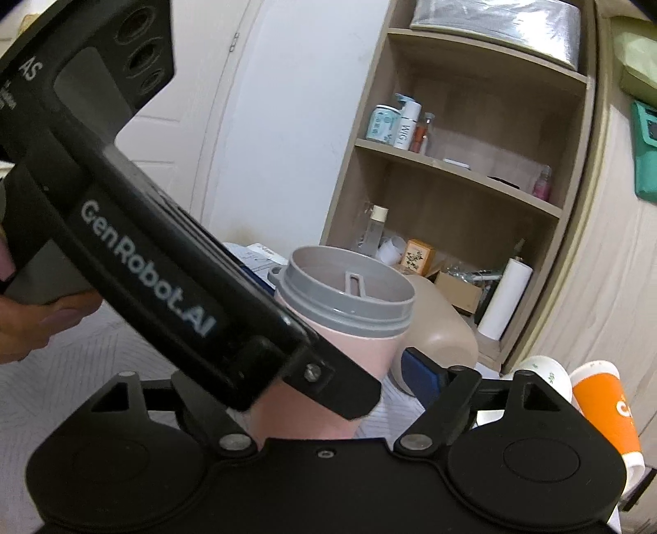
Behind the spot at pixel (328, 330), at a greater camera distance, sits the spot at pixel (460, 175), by 42.0 cm.
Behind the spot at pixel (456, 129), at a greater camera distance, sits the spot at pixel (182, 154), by 40.3 cm.
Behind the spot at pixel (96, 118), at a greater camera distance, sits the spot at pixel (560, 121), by 47.4 cm.
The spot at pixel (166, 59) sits 10.0 cm from the camera.
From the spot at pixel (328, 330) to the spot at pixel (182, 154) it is 133.9 cm.
